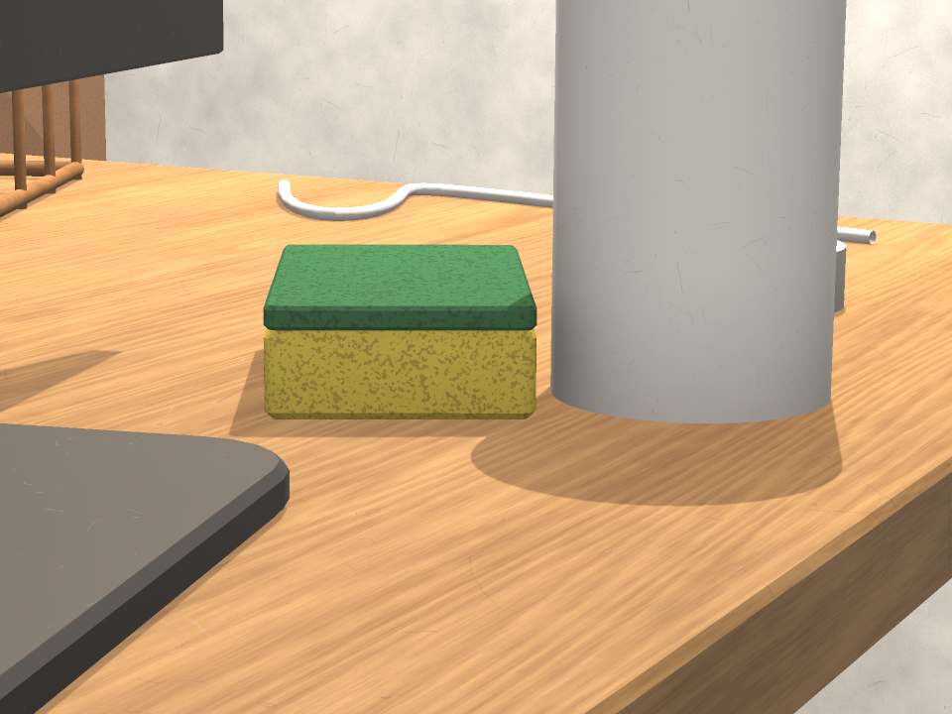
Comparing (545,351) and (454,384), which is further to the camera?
(545,351)

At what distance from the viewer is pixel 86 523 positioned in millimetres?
414

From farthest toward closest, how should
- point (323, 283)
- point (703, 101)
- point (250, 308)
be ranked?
point (250, 308), point (323, 283), point (703, 101)

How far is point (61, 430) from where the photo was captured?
48.6 centimetres

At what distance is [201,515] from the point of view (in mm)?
420

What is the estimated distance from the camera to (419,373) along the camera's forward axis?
539mm

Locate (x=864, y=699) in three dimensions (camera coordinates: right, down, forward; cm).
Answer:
(22.1, 19.5, 128.4)

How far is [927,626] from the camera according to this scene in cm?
125.8

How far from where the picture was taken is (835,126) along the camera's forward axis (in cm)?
54.8

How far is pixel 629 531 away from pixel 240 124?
100.6cm

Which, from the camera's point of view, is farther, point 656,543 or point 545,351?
point 545,351

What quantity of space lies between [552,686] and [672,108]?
205 millimetres

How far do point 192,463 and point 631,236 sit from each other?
13.3cm

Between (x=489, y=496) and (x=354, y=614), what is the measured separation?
0.277 feet

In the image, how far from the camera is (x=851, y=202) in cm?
123.7

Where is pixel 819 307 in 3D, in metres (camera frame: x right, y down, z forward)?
(0.084, -0.012, 0.552)

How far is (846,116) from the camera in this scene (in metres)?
1.23
